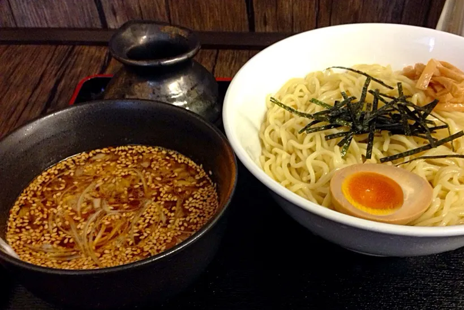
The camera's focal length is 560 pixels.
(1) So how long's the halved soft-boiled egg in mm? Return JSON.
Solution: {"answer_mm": 53}
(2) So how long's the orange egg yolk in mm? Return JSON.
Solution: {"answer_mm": 33}
